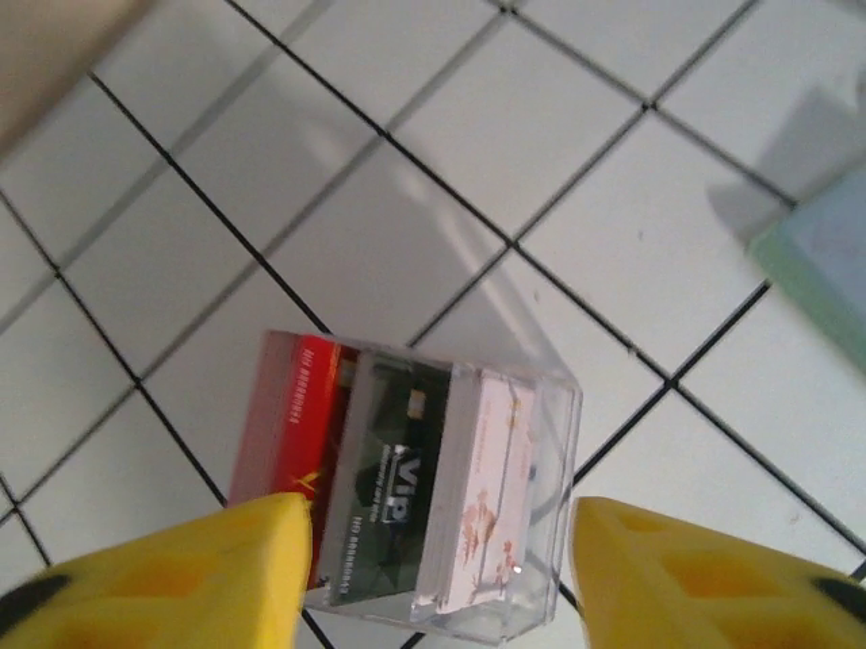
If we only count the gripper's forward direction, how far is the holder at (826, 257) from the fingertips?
6.0 inches
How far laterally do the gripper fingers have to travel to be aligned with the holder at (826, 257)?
6.7 inches to the right
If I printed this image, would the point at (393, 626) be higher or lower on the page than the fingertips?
lower
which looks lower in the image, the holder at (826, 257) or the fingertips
the fingertips
